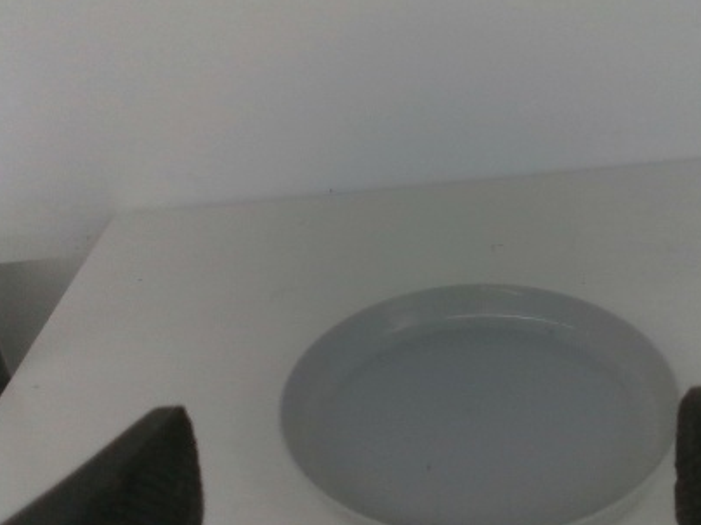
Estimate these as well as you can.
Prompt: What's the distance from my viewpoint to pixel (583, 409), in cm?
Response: It's 37.0 cm away.

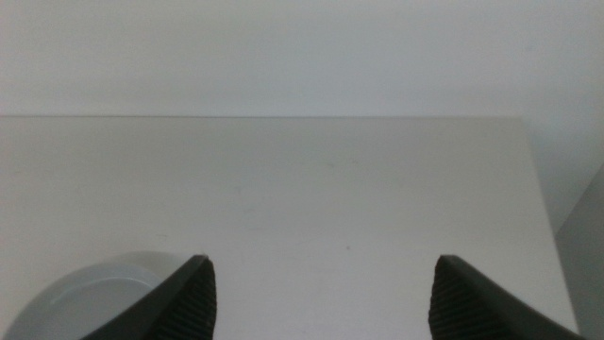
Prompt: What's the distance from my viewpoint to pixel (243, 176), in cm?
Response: It's 58.1 cm away.

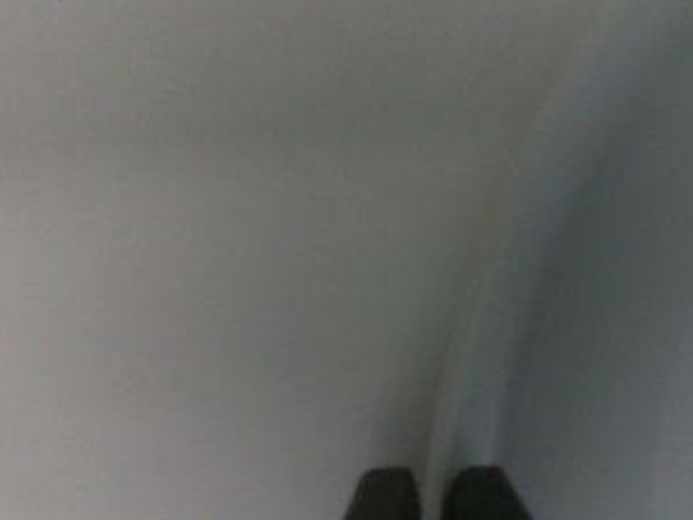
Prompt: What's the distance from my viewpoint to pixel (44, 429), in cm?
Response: It's 12.0 cm away.

